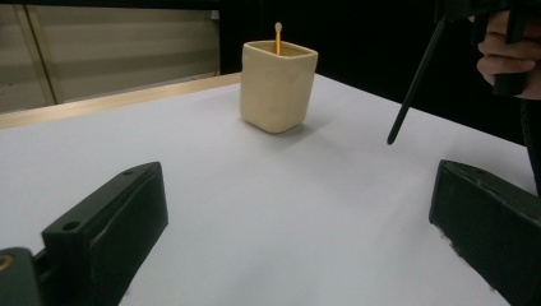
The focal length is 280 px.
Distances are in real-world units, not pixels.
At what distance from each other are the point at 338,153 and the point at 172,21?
4.905ft

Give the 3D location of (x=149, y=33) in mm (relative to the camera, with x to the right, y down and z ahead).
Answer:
(-636, -632, 1454)

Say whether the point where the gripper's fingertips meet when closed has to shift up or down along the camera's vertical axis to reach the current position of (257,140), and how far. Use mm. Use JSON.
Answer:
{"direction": "up", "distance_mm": 23}

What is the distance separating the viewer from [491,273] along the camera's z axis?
68 mm

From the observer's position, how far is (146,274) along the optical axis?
0.194 m

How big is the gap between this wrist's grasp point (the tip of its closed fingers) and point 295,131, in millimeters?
301

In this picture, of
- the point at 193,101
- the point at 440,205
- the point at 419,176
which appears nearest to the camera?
the point at 440,205

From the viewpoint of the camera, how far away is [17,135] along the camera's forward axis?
31.1 centimetres

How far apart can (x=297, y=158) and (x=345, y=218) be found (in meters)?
0.104

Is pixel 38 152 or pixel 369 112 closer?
pixel 38 152

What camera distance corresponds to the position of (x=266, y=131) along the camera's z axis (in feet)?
1.300

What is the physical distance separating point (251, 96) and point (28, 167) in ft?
0.837

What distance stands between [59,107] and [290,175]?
1.231 feet

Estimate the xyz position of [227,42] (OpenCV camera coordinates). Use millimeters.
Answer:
(-213, -558, 1394)

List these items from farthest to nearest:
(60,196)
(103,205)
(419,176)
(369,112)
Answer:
1. (369,112)
2. (419,176)
3. (60,196)
4. (103,205)

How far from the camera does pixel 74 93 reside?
1.312 m

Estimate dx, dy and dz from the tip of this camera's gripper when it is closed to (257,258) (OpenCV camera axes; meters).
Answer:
(-0.021, 0.077, 0.106)

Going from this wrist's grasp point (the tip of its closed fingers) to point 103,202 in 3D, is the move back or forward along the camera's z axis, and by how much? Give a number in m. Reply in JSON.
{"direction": "back", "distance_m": 0.048}

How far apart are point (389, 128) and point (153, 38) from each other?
1433mm

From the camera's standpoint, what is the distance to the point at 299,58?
339 mm

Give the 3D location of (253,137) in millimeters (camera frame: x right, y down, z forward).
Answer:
(-23, -22, 381)

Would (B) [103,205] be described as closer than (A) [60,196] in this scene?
Yes

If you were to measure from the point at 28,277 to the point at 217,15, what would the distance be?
1905mm

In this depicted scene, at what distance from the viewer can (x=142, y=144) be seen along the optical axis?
1.085 ft

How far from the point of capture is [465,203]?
2.98 inches

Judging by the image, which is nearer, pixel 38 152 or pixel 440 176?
pixel 440 176

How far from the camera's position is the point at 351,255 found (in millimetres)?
232
